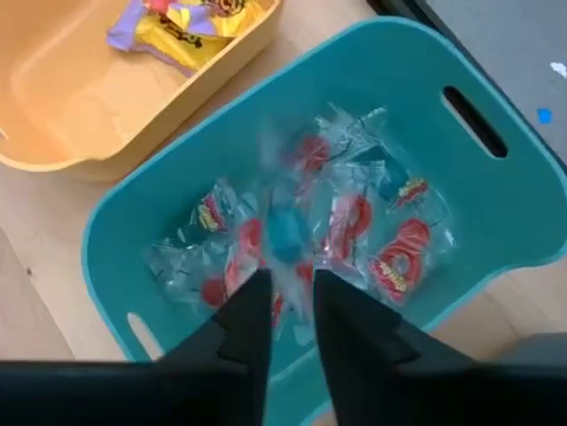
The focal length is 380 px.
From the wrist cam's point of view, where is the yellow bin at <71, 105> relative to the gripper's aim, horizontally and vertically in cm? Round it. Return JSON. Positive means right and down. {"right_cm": -14, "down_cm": -3}
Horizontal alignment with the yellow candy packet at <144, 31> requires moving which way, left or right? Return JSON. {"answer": "left"}
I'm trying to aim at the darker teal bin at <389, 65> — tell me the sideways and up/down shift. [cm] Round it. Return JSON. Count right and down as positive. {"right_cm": 6, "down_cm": -6}
